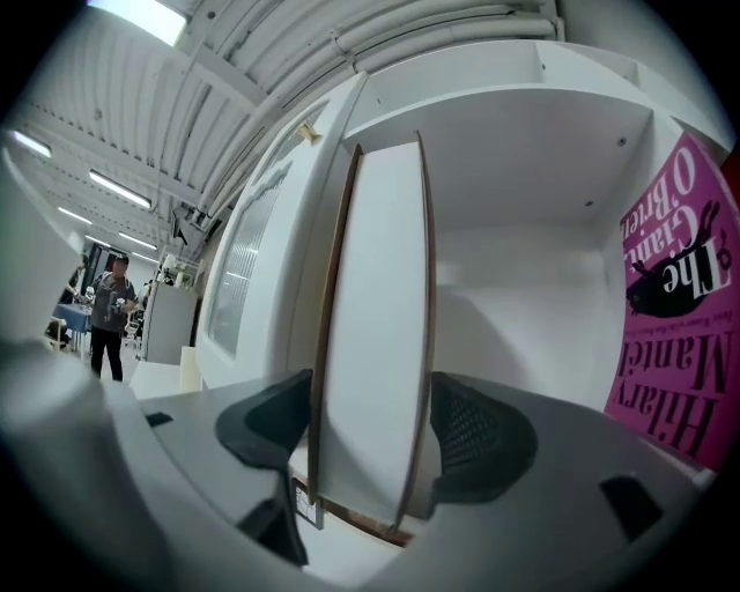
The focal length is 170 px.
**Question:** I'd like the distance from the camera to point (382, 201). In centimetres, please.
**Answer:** around 8.6 cm

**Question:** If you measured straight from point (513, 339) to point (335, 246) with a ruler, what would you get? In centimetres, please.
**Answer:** around 28.1 cm

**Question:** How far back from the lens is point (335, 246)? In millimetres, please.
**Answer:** around 87 mm

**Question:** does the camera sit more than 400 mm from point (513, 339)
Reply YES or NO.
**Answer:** NO

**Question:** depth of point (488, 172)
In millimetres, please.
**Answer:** around 168 mm

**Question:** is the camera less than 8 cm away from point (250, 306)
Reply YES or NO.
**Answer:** NO

